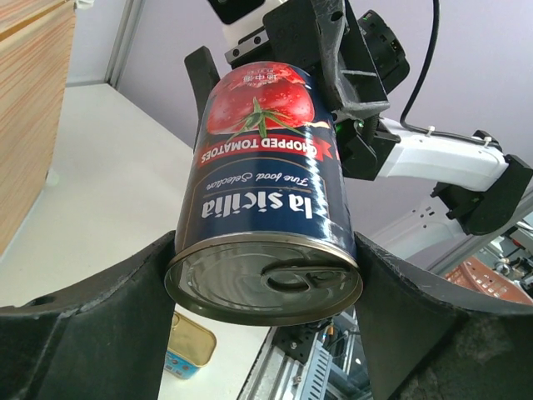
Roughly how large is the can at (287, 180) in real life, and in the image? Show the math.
True span ≈ 12.0 cm
Opposite edges: (254, 324), (311, 77)
Span in the image = √((311 - 254)² + (324 - 77)²) = 253 px
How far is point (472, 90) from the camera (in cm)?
68.2
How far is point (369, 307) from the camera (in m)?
0.114
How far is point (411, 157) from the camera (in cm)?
37.3
